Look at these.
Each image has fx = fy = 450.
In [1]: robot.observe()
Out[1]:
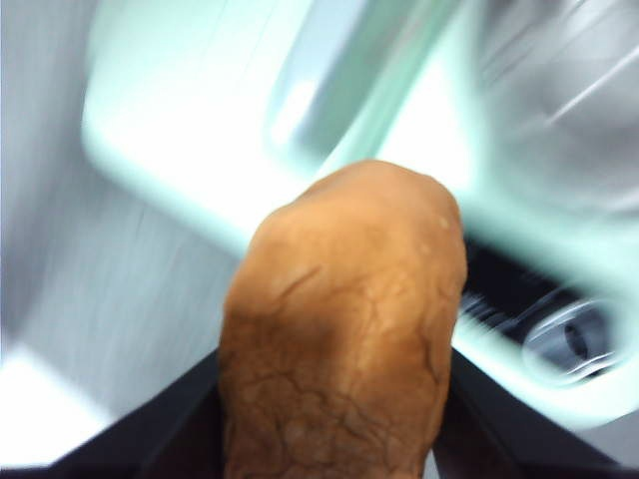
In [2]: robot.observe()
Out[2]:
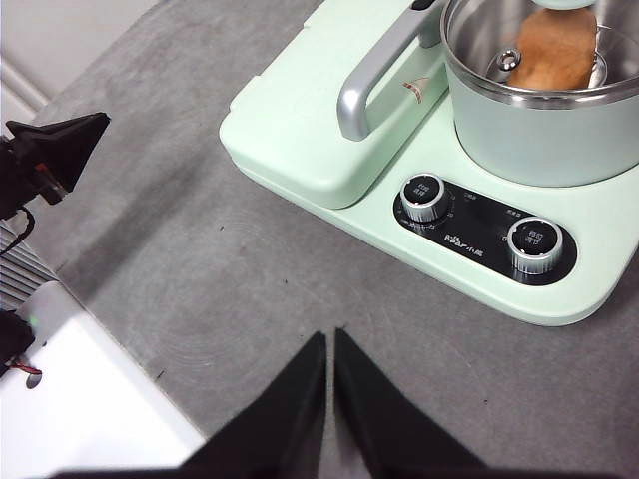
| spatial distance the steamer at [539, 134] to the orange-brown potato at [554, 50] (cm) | 5.3 |
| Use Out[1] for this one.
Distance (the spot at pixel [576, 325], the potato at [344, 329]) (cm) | 17.7 |
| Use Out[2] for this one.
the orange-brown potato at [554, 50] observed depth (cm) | 28.0 |
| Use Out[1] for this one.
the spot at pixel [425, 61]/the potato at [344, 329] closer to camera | potato at [344, 329] |
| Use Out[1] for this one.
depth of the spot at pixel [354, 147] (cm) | 23.5 |
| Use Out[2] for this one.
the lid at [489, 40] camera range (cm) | 32.4 |
